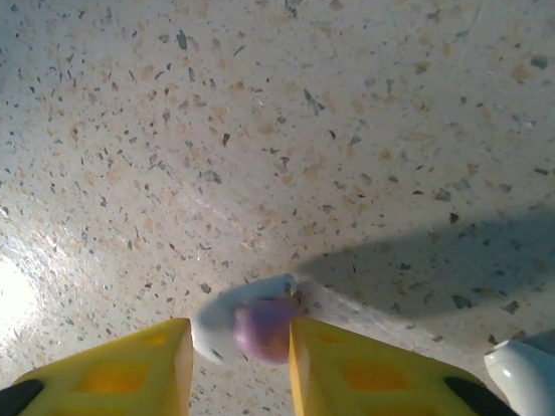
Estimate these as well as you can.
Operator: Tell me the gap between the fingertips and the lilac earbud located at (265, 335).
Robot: 0.006m
